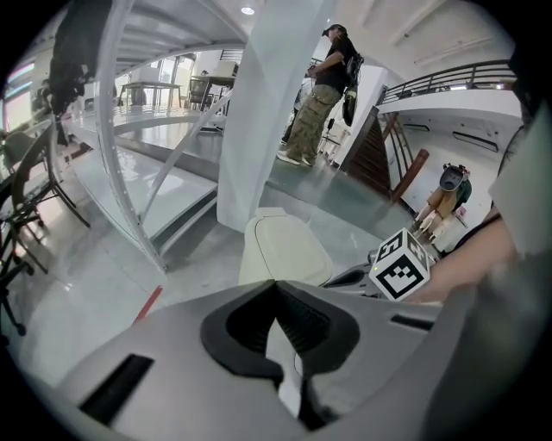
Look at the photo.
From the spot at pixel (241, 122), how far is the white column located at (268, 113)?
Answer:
Approximately 4.9 inches.
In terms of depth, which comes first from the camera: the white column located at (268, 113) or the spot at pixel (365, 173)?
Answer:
It's the white column located at (268, 113).
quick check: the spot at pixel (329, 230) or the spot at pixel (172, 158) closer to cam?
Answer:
The spot at pixel (172, 158), by the look of it.
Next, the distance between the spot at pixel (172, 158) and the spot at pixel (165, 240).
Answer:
Straight line: 16.1 inches.
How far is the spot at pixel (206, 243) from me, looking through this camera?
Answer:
Maybe 27.8 inches.
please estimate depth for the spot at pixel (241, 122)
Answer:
About 18.1 inches.
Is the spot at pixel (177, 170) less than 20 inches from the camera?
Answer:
nope
